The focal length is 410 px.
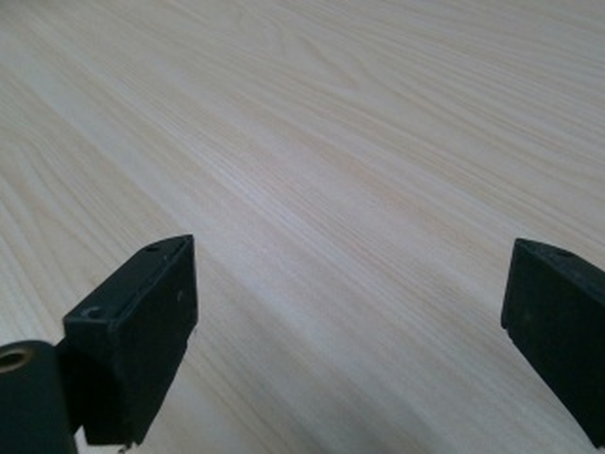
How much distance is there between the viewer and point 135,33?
27.4cm

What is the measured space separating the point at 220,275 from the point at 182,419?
2.04 inches

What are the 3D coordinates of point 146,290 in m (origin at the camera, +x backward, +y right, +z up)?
(-0.072, -0.027, -0.011)

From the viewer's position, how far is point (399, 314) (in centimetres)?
14.8

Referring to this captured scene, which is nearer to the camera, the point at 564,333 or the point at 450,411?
the point at 564,333

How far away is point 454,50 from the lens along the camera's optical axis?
0.27m

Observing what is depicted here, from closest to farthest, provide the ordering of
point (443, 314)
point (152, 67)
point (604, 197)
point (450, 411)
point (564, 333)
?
point (564, 333) < point (450, 411) < point (443, 314) < point (604, 197) < point (152, 67)

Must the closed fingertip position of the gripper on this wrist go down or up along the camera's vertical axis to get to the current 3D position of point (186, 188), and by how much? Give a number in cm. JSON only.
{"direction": "up", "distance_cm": 2.4}

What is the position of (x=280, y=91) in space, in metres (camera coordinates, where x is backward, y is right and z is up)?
(-0.233, -0.012, 0.077)

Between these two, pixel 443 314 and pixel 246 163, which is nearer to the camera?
pixel 443 314

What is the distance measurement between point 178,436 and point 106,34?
10.19 inches

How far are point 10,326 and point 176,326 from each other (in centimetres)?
9.8

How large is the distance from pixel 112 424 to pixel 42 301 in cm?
10.5

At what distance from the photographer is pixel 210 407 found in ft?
0.42

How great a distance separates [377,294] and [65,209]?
0.448ft

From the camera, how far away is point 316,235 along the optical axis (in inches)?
6.69

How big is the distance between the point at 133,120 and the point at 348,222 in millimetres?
128

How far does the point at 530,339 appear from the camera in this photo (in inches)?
3.40

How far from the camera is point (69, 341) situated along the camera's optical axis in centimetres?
6.4

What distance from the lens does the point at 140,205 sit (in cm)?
18.0

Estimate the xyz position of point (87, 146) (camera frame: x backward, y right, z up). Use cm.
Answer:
(-20.3, -10.5, 4.0)

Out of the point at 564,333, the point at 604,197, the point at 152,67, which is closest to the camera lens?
the point at 564,333

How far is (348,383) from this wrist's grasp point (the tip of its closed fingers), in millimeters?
49

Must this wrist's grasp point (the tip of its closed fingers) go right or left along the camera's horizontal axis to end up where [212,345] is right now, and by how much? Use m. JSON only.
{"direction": "left", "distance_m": 0.041}

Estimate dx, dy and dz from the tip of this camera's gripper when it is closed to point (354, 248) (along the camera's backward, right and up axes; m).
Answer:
(-0.054, 0.010, -0.002)

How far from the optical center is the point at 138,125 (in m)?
0.21
